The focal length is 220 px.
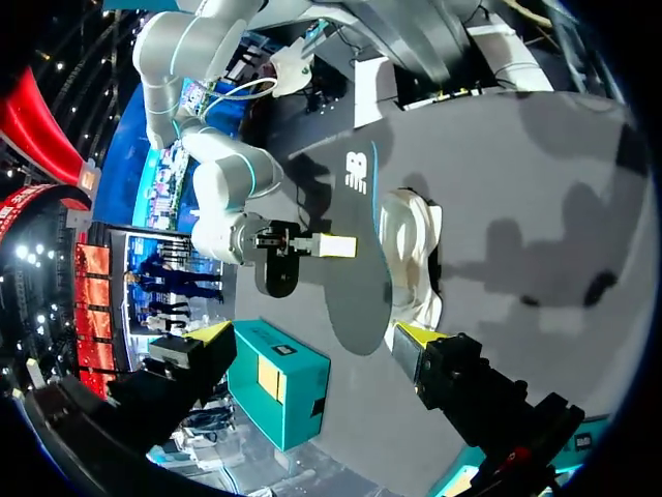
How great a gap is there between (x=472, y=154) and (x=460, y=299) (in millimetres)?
265

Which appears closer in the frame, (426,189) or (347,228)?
(347,228)

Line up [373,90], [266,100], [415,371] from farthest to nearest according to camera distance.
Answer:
[266,100] → [373,90] → [415,371]

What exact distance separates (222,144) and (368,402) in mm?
684

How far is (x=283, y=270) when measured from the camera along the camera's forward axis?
0.309 metres

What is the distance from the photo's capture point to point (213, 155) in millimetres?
421

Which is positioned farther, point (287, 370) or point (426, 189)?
point (287, 370)

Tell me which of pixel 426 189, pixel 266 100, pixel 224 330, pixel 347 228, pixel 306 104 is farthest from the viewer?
pixel 266 100

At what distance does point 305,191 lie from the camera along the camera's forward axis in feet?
2.128

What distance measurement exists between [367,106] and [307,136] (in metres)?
1.317

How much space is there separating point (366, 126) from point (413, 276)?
1.343ft

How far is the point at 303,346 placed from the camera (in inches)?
22.81

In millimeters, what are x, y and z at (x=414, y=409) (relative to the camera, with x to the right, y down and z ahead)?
(187, 333, 332)

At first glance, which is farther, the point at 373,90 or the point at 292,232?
the point at 373,90

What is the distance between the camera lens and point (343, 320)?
0.817 feet

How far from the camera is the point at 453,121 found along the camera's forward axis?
33.3 centimetres

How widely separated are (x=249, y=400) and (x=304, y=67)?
2315 mm

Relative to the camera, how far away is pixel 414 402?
338 mm

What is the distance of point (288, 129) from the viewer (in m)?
2.236

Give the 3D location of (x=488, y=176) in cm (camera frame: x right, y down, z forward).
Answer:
(29.0, -12.5, 29.0)

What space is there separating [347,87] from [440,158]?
5.959 ft

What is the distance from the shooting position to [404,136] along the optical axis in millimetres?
419

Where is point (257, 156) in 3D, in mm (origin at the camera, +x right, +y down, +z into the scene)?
(-137, -187, 410)
